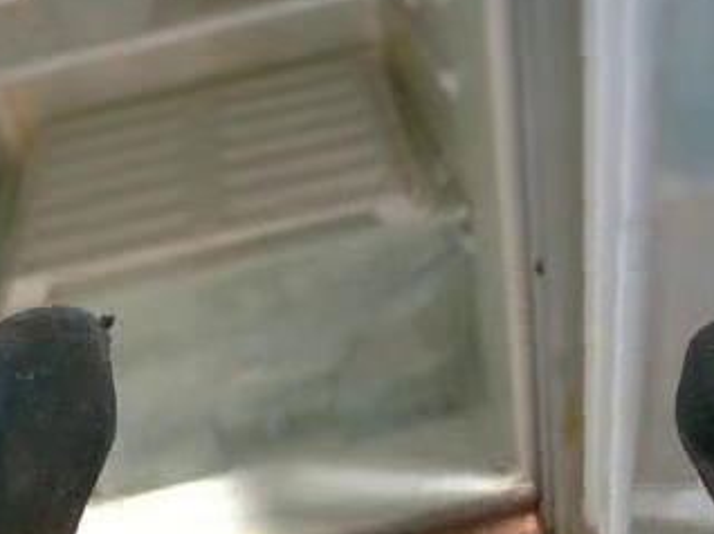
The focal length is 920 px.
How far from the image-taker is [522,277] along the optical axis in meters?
0.611

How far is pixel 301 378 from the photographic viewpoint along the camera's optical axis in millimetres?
773

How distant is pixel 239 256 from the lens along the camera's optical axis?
0.677 meters

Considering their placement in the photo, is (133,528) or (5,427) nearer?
(5,427)

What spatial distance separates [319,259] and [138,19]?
8.51 inches

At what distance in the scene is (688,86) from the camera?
44.5 cm

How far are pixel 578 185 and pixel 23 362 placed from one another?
0.448 meters

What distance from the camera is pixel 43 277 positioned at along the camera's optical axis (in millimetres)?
669

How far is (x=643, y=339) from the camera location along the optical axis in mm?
477

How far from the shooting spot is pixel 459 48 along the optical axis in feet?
1.937

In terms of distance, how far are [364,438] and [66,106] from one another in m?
0.417

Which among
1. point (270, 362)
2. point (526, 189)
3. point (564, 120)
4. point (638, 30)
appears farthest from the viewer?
point (270, 362)

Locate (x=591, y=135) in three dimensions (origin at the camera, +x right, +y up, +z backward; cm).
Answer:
(10.8, 6.0, -42.6)

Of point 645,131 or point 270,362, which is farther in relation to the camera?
point 270,362

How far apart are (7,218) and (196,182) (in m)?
0.163

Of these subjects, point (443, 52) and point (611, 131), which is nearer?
point (611, 131)

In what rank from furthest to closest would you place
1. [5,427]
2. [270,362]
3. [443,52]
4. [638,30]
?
[270,362]
[443,52]
[638,30]
[5,427]

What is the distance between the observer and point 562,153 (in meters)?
0.499

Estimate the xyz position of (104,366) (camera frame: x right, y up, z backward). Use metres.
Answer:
(-0.028, -0.011, -0.099)

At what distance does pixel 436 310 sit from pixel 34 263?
1.037 feet

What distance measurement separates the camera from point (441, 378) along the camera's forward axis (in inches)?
31.53

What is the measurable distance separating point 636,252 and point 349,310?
1.085 ft

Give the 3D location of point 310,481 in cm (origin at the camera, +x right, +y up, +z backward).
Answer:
(-4.1, -18.8, -79.5)
